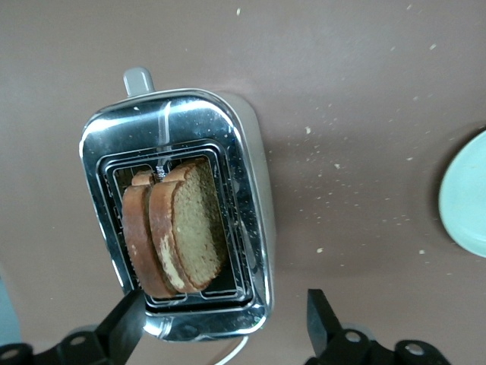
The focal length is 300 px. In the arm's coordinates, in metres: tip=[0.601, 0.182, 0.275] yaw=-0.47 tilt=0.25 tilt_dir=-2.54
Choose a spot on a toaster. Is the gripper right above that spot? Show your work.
Toaster: at (250, 191)
Spot straight below the gripper: (247, 221)
Offset right in the image ≈ 0.002 m
Offset up in the image ≈ 0.027 m
Image right, in the arm's axes = (cos(yaw), sin(yaw)) = (cos(-0.47), sin(-0.47)) = (0.892, -0.453)
Image up, in the arm's axes = (-sin(yaw), cos(yaw)) = (0.453, 0.892)
Move = offset right × image right + offset up × image up = 0.002 × (0.892, -0.453) + 0.027 × (0.453, 0.892) = (0.014, 0.023) m
New position = tip + move = (0.601, 0.182) + (0.014, 0.023) = (0.615, 0.205) m
Distance to move = √(0.014² + 0.023²) = 0.027 m
Lined up (within 0.02 m)? 0.027 ≥ 0.02, so no
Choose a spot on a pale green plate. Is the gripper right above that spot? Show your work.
Pale green plate: at (467, 194)
Spot straight below the gripper: (247, 221)
Offset right in the image ≈ 0.287 m
Offset up in the image ≈ -0.030 m, ignoring height (the point only appears above the landing spot because of the viewpoint)
Image right, in the arm's axes = (cos(yaw), sin(yaw)) = (cos(-0.47), sin(-0.47)) = (0.892, -0.453)
Image up, in the arm's axes = (-sin(yaw), cos(yaw)) = (0.453, 0.892)
Move = offset right × image right + offset up × image up = 0.287 × (0.892, -0.453) + (-0.030) × (0.453, 0.892) = (0.242, -0.157) m
New position = tip + move = (0.601, 0.182) + (0.242, -0.157) = (0.843, 0.025) m
Distance to move = √(0.242² + (-0.157)²) = 0.288 m
Lined up (within 0.02 m)? 0.288 ≥ 0.02, so no
